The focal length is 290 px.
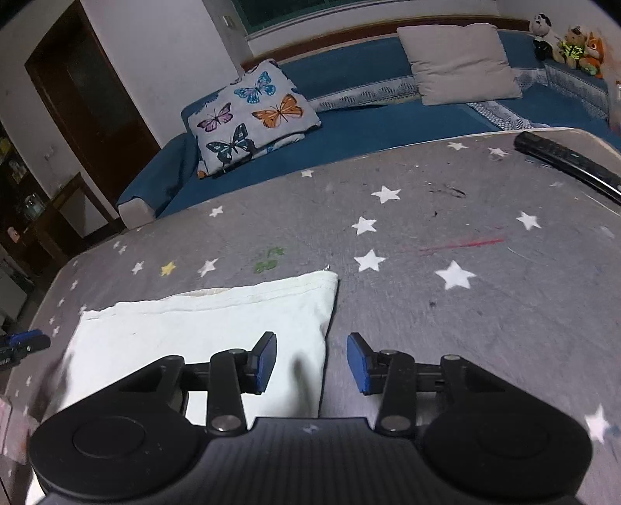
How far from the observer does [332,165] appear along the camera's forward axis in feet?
1.201

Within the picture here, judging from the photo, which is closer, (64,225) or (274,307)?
(274,307)

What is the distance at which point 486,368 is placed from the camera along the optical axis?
14.7 centimetres

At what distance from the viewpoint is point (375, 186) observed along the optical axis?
0.996ft

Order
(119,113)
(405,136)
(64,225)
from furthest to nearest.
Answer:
(64,225)
(119,113)
(405,136)

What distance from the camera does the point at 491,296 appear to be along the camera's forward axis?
0.176 meters

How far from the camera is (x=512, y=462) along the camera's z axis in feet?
0.117

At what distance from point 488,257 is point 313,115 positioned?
1.355m

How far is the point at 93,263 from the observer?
474 mm

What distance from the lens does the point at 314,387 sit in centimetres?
17.8

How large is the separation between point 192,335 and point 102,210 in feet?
9.259

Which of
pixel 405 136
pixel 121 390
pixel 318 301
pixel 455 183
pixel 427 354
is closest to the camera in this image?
pixel 121 390

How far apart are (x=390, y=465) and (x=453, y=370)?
4.4cm

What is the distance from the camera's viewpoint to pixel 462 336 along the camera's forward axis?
0.167 metres

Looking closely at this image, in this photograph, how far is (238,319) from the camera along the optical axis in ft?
0.804

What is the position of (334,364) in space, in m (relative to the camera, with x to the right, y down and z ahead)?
(0.016, 0.065, 0.188)

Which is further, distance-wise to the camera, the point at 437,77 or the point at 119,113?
the point at 119,113

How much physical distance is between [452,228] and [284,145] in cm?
122.9

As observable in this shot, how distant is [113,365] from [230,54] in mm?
1863

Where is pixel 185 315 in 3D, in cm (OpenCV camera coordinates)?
(-12.7, 4.7, 27.3)

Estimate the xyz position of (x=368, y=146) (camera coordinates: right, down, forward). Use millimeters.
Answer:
(231, -483, 1054)

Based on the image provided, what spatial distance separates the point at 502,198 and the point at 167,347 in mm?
357
